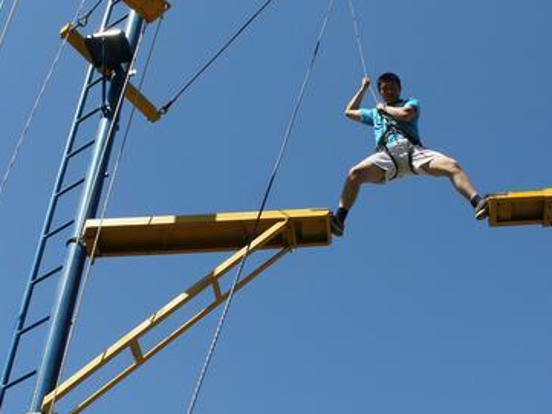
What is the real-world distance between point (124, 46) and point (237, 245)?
2.26m

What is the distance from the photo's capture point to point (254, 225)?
7504 mm

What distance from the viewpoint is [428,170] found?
7.73 metres

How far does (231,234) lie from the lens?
763 centimetres

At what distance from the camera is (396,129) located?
7936 mm

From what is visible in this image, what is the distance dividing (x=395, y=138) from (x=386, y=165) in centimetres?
32

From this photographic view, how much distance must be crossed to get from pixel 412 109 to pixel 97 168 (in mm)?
2984

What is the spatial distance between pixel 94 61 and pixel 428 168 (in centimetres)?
340

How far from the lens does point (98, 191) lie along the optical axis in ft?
25.8

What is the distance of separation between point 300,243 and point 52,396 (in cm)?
235

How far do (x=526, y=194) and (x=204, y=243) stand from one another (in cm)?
294

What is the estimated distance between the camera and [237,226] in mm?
7543

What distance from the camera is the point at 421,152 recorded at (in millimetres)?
7836

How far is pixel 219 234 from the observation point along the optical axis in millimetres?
7653

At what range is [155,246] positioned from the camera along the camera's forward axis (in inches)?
306

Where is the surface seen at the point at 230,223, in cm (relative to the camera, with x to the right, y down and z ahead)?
(-39, 14, 752)

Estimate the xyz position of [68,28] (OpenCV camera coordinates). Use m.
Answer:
(-1.93, -1.69, 8.07)

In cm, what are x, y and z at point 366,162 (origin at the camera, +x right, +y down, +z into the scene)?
(85, -41, 775)
